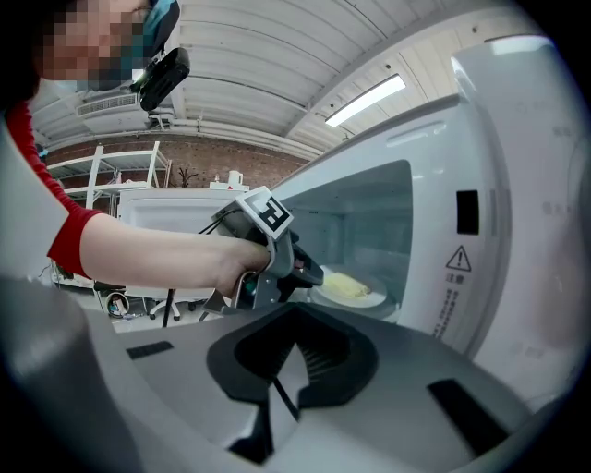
Prompt: Which sits further from the lens, the surface at (285, 167) or the surface at (331, 125)? Return JSON.
Response: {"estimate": "surface at (285, 167)"}

Prompt: Estimate how far from the lens the surface at (219, 130) is. (in cm) Return JSON.
Response: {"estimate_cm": 152}

Prompt: Please tell me the depth of the surface at (241, 146) as seen from the camera. (in cm) Return JSON.
Response: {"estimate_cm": 191}

Prompt: How far apart, point to point, are the surface at (266, 268) and the surface at (285, 167)? (in cm) Return JSON.
Response: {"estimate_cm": 248}

